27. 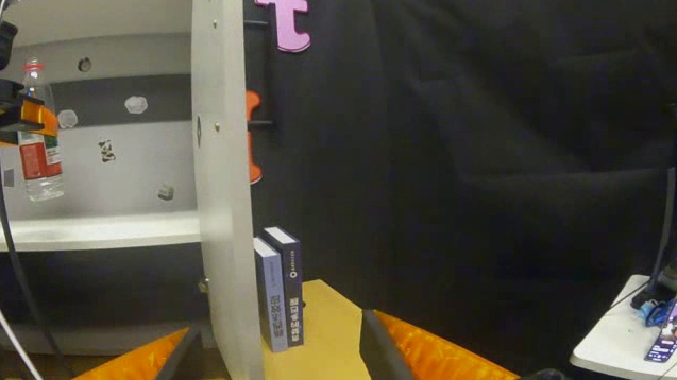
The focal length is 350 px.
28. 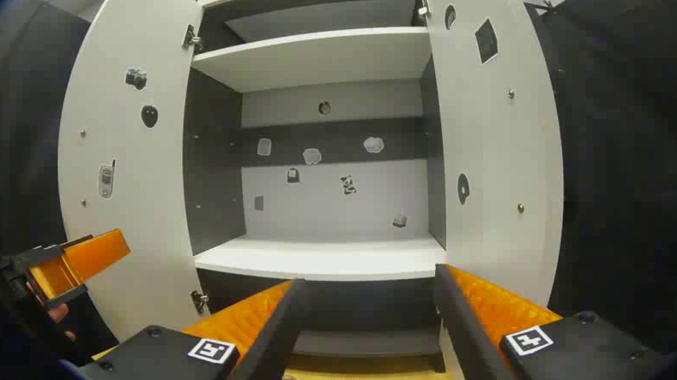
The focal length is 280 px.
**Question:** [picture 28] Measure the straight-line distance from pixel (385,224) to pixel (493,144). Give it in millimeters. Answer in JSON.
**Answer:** {"estimate_mm": 535}

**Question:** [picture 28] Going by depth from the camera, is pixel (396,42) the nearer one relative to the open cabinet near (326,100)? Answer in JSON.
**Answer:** {"estimate": true}

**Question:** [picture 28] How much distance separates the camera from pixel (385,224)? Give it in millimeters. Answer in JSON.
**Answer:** {"estimate_mm": 757}

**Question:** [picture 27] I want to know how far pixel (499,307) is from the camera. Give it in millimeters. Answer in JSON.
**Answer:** {"estimate_mm": 969}

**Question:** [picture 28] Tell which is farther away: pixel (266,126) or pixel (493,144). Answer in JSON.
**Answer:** {"estimate": "pixel (266,126)"}

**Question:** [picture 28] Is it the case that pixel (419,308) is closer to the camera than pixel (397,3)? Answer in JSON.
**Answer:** {"estimate": false}

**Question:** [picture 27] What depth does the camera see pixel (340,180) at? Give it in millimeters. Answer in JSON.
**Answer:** {"estimate_mm": 1123}

